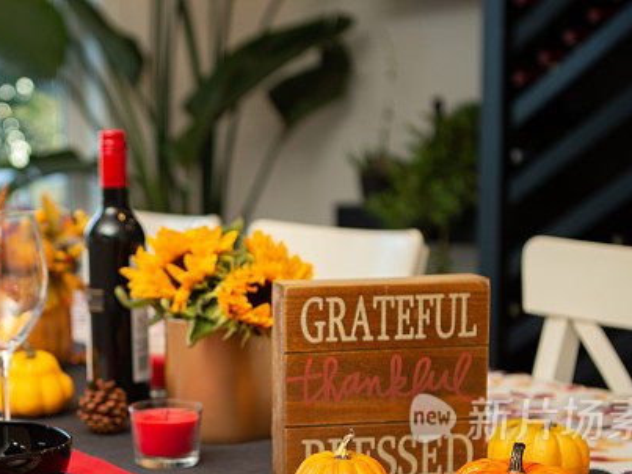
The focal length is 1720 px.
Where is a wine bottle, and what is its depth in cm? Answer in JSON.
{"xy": [104, 281], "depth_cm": 187.5}
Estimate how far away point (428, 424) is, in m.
1.51
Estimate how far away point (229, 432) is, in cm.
174.3
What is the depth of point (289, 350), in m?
1.49
